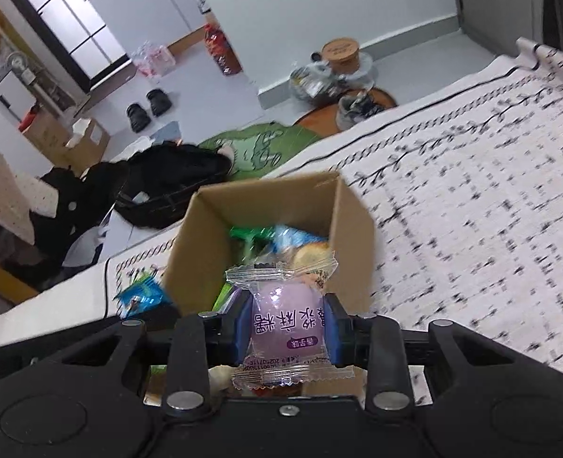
What depth does the camera see the purple sweet at 284,323 at, in inches? No need to be exact.
Answer:
~5 inches
Of the spot at 386,20 and the spot at 549,191, which has the smaller depth?
Answer:
The spot at 549,191
How much further from the lens than the spot at 496,36 is the spot at 393,53, in inches? No need to be exact.
Answer:
~11 inches
Does the spot at 280,69 appear closer to the camera than the spot at 365,6 in this picture? True or false?
Answer:
False
Could you tell me how far apart the purple sweet at 284,323 and the spot at 393,53 really are, in inches? No need to be exact.
Answer:
~56 inches
Could you estimate how far the spot at 148,124 is from the camera, in inches? No need to be exact.
Answer:
~68 inches
Measure the straight-line distance from the spot at 148,124 to the spot at 549,191. Use inches. No need to be exact.
Answer:
~72 inches
